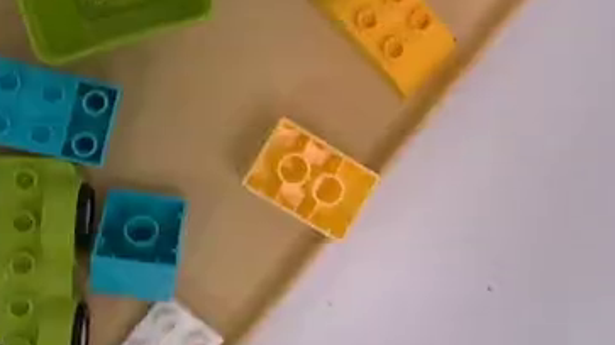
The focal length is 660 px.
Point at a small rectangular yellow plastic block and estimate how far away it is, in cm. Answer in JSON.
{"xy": [312, 181], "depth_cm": 26.8}
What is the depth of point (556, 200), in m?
0.311
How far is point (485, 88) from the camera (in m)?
0.304
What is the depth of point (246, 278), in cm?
28.3
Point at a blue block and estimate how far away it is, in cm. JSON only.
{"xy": [4, 102], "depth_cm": 24.5}
